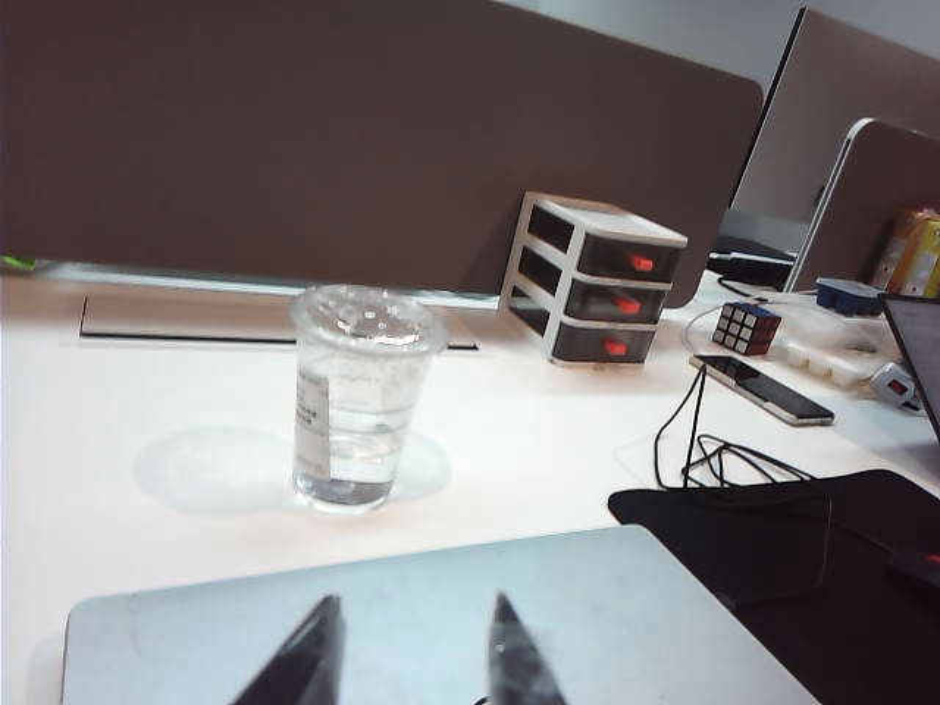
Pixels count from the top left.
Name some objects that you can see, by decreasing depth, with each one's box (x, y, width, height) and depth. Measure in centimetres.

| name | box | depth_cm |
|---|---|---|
| rubik's cube | [712, 303, 69, 52] | 92.6 |
| smartphone | [689, 355, 145, 71] | 78.5 |
| brown desk divider | [0, 0, 761, 306] | 70.9 |
| small drawer organizer | [499, 192, 187, 171] | 70.3 |
| black cable | [696, 433, 119, 53] | 63.2 |
| black mouse pad | [608, 470, 332, 235] | 46.1 |
| clear plastic cup | [291, 285, 157, 229] | 36.1 |
| silver laptop | [62, 526, 753, 179] | 35.3 |

